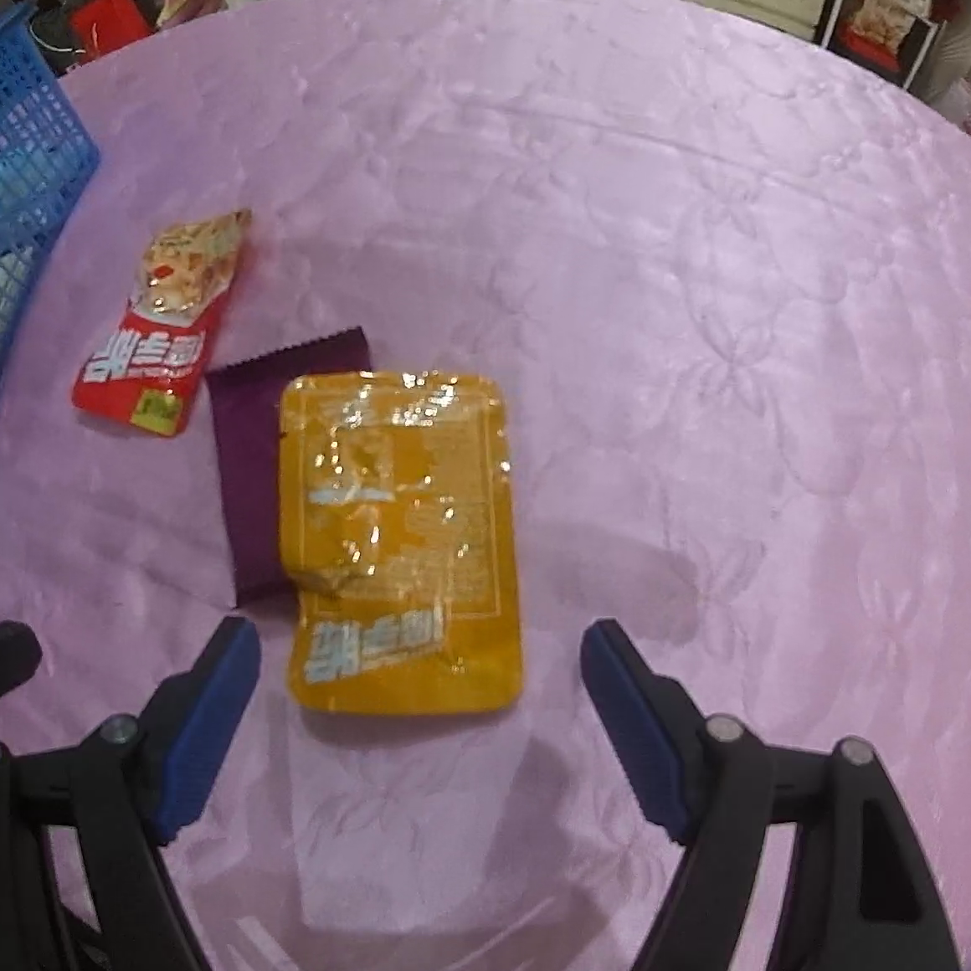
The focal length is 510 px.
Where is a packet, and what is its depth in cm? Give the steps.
Pixel: (396, 465)
Edge pixels: (387, 373), (407, 713)
Apparent size = sqrt((407 - 387)^2 + (713 - 373)^2) = 341 px
True size ≈ 8.6 cm
Distance from the camera = focal length * true size / apparent size = 510 * 8.6 / 341 = 12.9 cm
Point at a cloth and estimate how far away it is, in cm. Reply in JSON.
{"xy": [777, 329], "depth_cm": 13.1}
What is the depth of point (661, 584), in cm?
12.1
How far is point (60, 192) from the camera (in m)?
0.190
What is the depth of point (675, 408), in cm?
13.1
